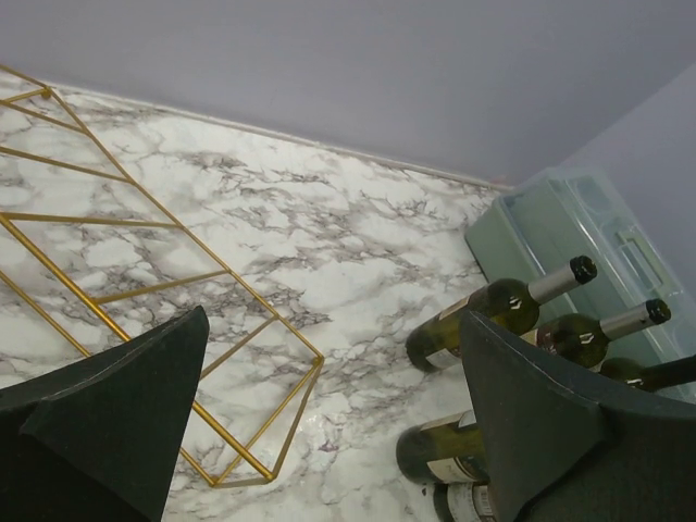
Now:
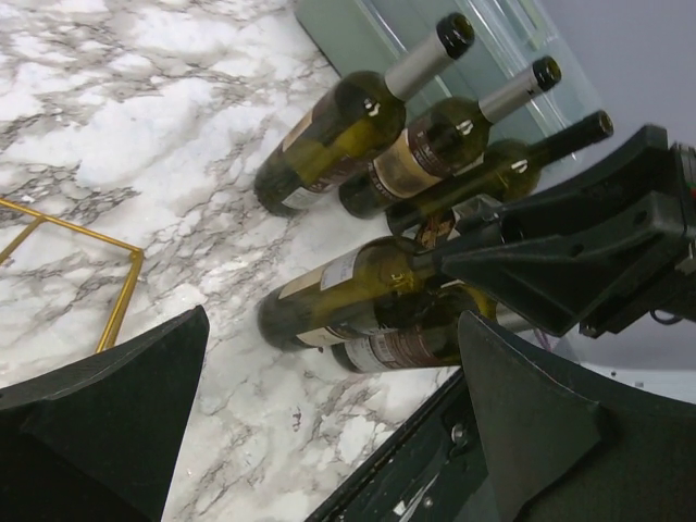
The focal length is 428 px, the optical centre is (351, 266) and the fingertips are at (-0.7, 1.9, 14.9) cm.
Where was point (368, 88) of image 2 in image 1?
[514, 290]
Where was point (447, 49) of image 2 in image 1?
[576, 276]
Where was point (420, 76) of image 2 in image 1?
[554, 290]
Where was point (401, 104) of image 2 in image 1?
[537, 306]
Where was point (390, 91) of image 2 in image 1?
[531, 295]
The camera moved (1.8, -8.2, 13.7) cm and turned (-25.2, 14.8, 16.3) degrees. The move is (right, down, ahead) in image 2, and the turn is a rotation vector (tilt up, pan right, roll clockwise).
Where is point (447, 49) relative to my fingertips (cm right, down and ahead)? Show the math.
Same point in image 1: (576, 276)
Lens distortion: small, but there's too little parallax to triangulate reliably
Depth by eye ≈ 29.3 cm
Right of the camera = (x − centre x) × depth ÷ focal length = (447 − 351) × 29.3 ÷ 428 = 6.6 cm
Down from the camera = (y − centre y) × depth ÷ focal length = (49 − 266) × 29.3 ÷ 428 = -14.9 cm
From the fingertips = (right, down, depth) − fingertips = (6.6, -14.9, 29.3) − (-0.7, 1.9, 14.9) = (7.3, -16.8, 14.4) cm
If I closed now, would that point be between the fingertips? no
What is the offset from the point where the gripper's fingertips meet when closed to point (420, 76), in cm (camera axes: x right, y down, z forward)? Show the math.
Same point in image 1: (554, 290)
Lens distortion: small
With the camera's turn undone = (554, 290) rotated by (25.2, -14.8, -16.3) degrees = (415, 56)
Parallax in y = 56 − 76 = -20 px
Pixels from centre = 56 − 266 = -210 px
Depth = (focal length × move down − pixels from centre × move ahead) ÷ parallax = (428 × (-8.2) − (-210) × 13.7) ÷ (-20) = (-3509.6 − (-2877)) ÷ (-20) = -632.6 ÷ (-20) = 31.6 cm
Right of the camera = (x − centre x) × depth ÷ focal length = (420 − 351) × 31.6 ÷ 428 = 5.1 cm
Down from the camera = (y − centre y) × depth ÷ focal length = (76 − 266) × 31.6 ÷ 428 = -14.0 cm
From the fingertips = (right, down, depth) − fingertips = (5.1, -14.0, 31.6) − (-0.7, 1.9, 14.9) = (5.8, -15.9, 16.7) cm
If I closed now, would that point be between the fingertips? no
